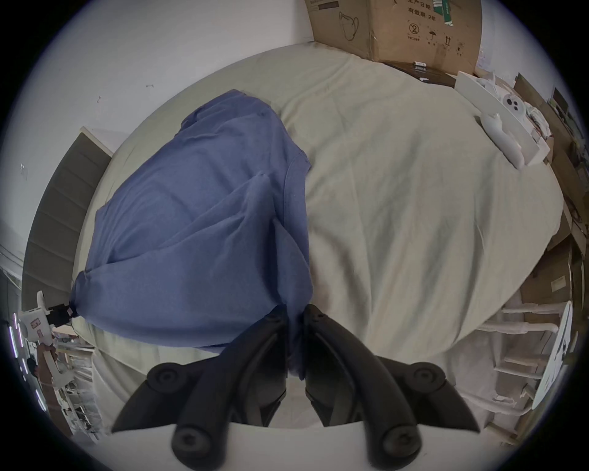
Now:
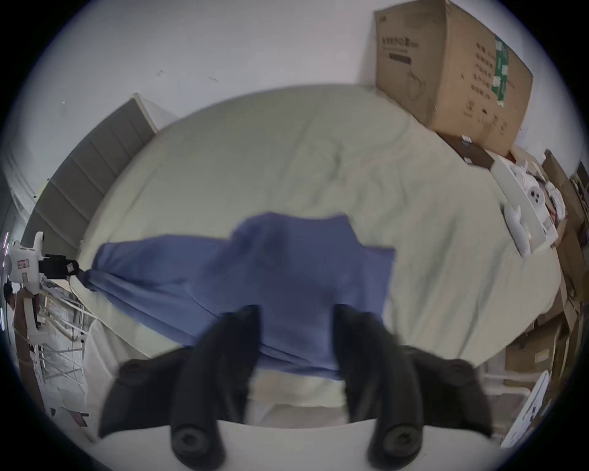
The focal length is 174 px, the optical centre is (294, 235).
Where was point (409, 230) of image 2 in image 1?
[353, 153]
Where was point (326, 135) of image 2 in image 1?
[254, 93]
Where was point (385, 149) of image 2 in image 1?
[318, 85]
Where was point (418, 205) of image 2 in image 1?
[362, 125]
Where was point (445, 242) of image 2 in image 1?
[407, 158]
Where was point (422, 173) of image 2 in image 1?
[364, 96]
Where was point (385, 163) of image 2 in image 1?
[317, 97]
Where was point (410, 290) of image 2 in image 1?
[366, 224]
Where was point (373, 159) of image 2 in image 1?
[303, 98]
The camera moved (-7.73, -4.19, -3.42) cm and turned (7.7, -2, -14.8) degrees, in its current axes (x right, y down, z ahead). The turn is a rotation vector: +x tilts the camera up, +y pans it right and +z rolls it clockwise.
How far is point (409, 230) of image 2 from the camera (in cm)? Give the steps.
Match in image 1: (353, 153)
Lens distortion: too large to triangulate
Depth ~ 22.3 cm
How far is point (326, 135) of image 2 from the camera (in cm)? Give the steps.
Match in image 1: (254, 93)
Lens distortion: too large to triangulate
Depth ~ 37.5 cm
